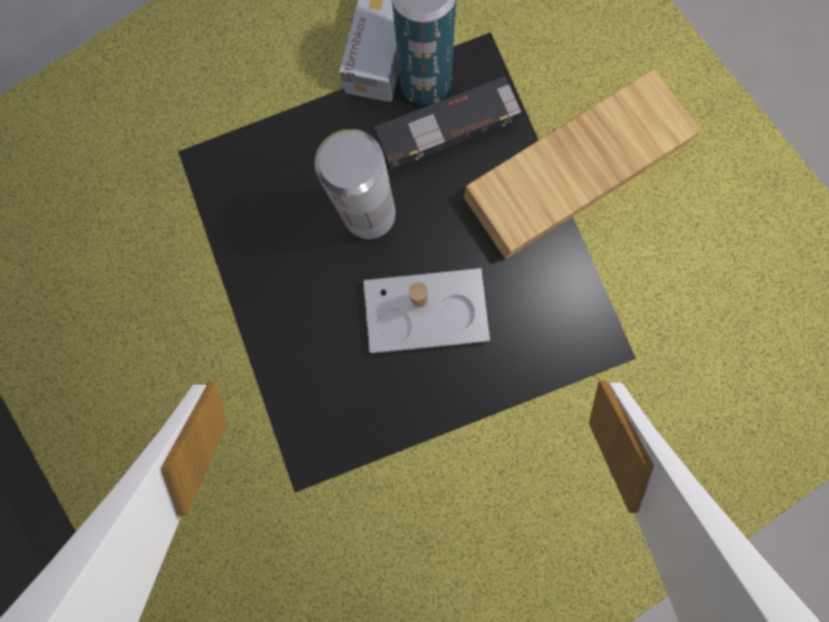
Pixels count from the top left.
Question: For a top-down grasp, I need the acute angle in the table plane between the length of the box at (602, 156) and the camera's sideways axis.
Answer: about 32 degrees

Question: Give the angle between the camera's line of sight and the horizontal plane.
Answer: about 83 degrees

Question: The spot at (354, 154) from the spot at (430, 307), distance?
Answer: about 7 inches

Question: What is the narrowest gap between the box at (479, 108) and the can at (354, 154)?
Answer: about 1 inch

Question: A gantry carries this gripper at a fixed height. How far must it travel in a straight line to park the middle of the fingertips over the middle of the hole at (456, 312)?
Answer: about 3 inches

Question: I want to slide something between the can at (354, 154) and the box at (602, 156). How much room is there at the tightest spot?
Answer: about 3 inches

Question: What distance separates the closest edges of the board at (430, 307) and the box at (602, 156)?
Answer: about 1 inch

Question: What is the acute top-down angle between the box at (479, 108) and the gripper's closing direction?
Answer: about 21 degrees

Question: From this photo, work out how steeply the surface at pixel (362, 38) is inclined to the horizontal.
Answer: about 0 degrees

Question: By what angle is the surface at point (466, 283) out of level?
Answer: about 0 degrees

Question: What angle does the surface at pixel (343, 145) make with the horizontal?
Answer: about 0 degrees

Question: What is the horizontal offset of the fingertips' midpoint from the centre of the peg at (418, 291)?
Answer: about 3 inches

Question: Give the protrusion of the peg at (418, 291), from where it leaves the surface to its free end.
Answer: about 2 inches

